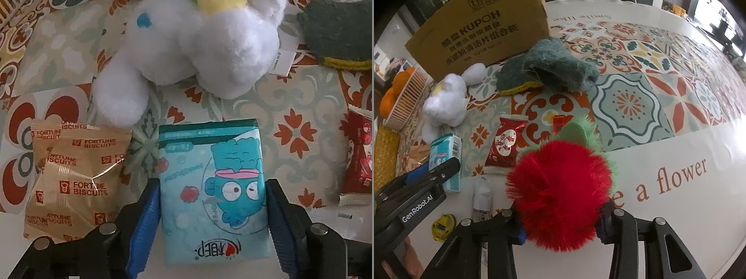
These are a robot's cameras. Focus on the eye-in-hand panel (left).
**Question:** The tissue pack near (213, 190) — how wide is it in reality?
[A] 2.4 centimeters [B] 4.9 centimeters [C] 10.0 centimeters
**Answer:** B

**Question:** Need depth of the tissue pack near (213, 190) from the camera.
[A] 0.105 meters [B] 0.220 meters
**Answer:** A

